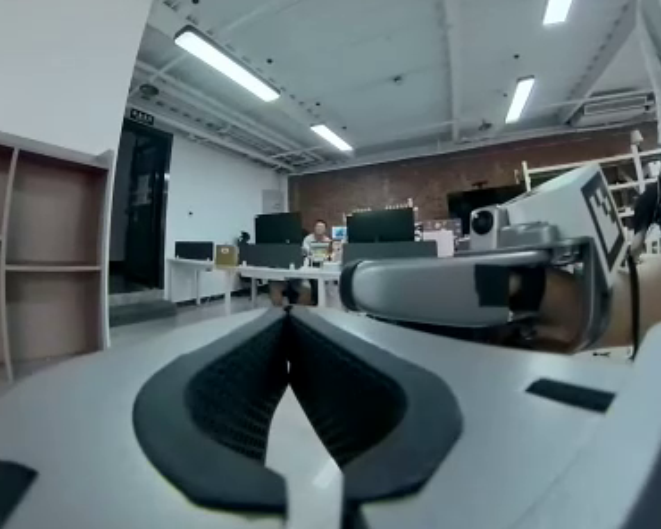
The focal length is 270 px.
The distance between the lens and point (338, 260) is 250 cm.
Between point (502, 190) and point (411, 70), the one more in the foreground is point (411, 70).
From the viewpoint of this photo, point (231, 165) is 420 cm away.
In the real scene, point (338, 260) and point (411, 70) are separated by 223 cm, point to point.
